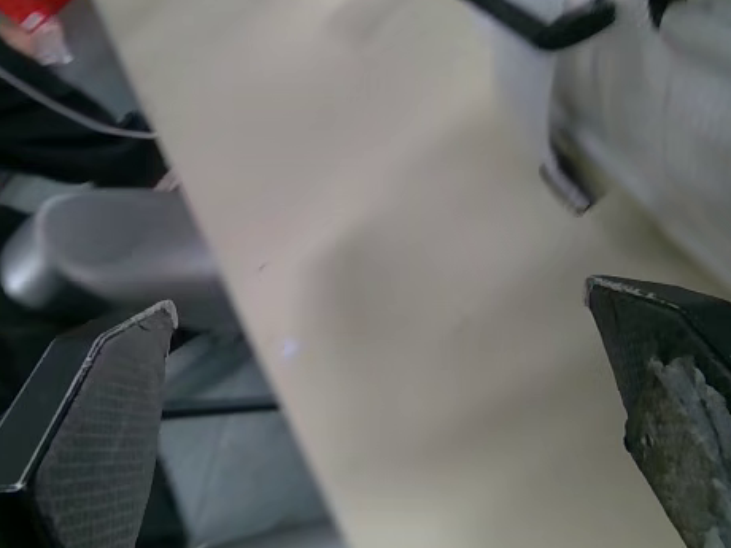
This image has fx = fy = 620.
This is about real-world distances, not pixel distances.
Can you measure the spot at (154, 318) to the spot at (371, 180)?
about 3.8 in

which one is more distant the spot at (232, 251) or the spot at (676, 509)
the spot at (232, 251)

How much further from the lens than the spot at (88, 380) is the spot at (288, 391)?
about 4.0 in

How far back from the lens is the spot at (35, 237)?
about 13.3 in

